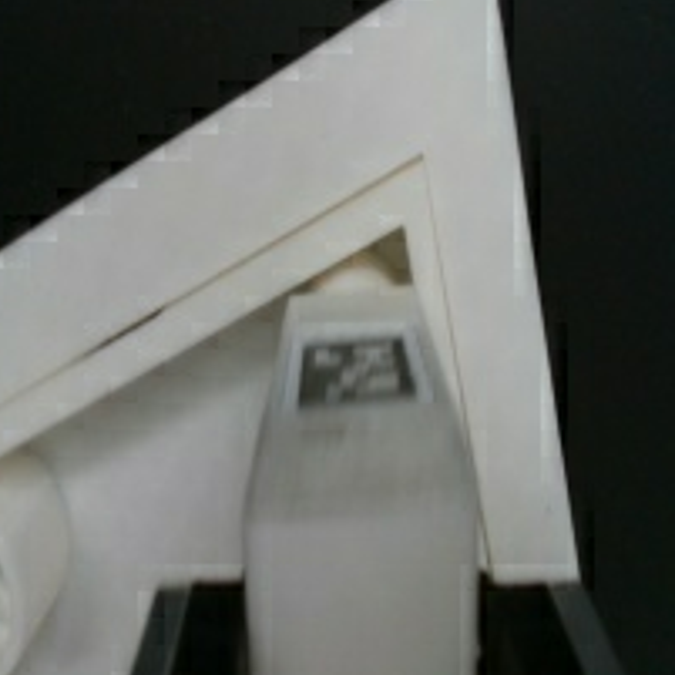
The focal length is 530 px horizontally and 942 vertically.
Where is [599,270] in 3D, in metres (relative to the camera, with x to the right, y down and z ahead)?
(0.073, -0.011, 0.150)

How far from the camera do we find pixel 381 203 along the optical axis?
12.3cm

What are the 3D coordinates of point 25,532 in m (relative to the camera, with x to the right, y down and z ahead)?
(-0.090, 0.032, 0.152)

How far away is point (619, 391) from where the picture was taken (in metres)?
0.15

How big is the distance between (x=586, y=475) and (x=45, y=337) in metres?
0.15

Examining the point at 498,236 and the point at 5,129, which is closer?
the point at 498,236

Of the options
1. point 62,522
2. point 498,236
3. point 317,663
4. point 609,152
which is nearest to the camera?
point 317,663

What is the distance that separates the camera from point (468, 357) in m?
0.13

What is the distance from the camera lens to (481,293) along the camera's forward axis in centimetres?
12.4

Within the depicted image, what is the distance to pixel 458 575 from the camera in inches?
2.61

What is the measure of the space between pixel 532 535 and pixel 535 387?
22 millimetres

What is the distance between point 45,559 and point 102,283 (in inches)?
2.39

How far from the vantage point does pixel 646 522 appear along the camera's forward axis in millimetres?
160

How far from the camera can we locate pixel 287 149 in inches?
4.79

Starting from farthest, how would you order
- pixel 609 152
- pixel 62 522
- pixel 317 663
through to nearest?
1. pixel 62 522
2. pixel 609 152
3. pixel 317 663

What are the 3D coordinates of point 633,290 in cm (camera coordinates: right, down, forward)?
(8.3, -0.7, 15.0)

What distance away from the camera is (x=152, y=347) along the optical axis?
13.0 cm

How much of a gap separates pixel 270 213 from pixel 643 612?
0.437 feet

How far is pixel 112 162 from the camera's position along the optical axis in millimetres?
154

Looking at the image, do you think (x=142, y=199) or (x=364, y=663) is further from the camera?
(x=142, y=199)

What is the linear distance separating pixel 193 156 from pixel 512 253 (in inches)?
2.93

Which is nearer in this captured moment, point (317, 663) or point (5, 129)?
point (317, 663)

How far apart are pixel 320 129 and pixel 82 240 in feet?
0.20
